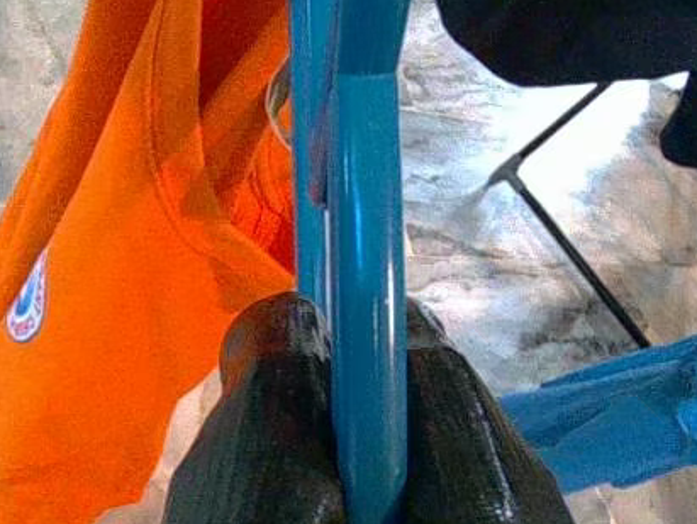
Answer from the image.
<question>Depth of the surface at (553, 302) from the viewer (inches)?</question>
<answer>46.1 inches.</answer>
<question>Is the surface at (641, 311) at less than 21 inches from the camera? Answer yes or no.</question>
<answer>no</answer>
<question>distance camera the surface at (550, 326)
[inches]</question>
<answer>About 44.8 inches from the camera.</answer>
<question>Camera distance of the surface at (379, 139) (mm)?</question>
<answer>Roughly 65 millimetres from the viewpoint.</answer>
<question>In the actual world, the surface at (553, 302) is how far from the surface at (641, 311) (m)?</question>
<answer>Somewhere around 0.188 metres.</answer>
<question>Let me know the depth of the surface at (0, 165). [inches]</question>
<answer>About 33.8 inches.</answer>
